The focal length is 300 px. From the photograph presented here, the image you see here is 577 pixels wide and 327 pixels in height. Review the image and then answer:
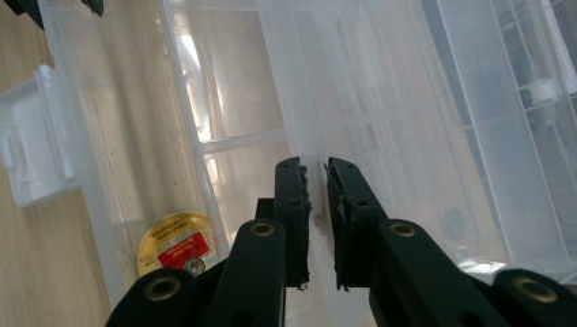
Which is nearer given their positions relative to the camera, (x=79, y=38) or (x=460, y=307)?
(x=460, y=307)

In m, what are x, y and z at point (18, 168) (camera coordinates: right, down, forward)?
(-0.157, 0.002, 0.171)

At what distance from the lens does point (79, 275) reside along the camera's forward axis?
22.1cm

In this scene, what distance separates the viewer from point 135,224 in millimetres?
242

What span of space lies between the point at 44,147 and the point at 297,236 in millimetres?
174

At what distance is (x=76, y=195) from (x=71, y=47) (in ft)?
0.408

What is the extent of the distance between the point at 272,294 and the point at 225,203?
207 millimetres

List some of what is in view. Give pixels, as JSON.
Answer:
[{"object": "thin clear tray wall", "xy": [300, 82]}]

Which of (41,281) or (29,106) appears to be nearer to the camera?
(29,106)

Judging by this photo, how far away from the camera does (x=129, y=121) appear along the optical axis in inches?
9.96

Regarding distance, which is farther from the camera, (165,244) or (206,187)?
(206,187)

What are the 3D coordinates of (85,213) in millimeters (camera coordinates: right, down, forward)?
(-158, 38, 229)

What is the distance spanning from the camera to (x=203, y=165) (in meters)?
0.254

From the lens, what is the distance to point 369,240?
0.253ft

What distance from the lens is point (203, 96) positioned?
0.256 meters

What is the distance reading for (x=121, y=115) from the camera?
0.251m

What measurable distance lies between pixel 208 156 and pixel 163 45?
0.385 ft

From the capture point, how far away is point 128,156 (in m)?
0.248
